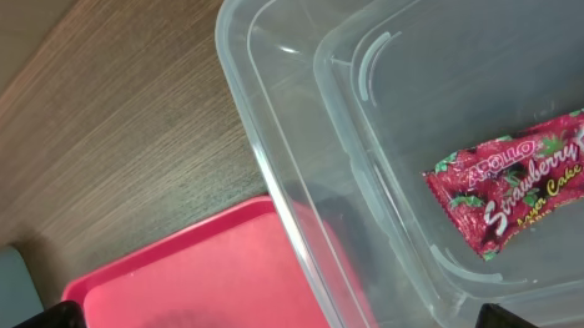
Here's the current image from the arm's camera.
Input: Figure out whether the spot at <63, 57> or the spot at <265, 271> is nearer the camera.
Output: spot at <265, 271>
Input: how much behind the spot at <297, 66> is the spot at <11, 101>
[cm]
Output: 14.6
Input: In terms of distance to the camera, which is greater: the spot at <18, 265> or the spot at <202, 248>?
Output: spot at <18, 265>
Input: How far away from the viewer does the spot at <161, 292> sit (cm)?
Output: 33.2
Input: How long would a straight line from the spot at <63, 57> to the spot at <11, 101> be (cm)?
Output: 9.0
